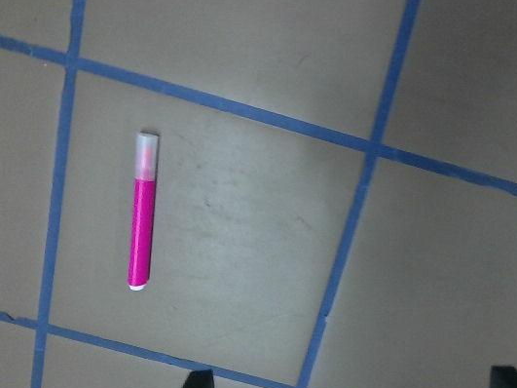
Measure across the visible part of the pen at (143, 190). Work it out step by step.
Real size ≈ 13.6 cm
Endpoints: (137, 290), (147, 133)
Apparent size = √((147 − 137)² + (290 − 133)²) = 157 px
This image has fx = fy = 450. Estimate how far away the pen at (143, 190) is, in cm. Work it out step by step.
Depth = focal length × real size ÷ apparent size = 450 × 13.6 ÷ 157 = 39.0 cm
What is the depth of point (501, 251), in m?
0.389
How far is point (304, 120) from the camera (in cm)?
35.9
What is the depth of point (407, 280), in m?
0.398
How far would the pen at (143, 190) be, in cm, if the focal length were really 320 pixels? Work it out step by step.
Depth = focal length × real size ÷ apparent size = 320 × 13.6 ÷ 157 = 27.7 cm
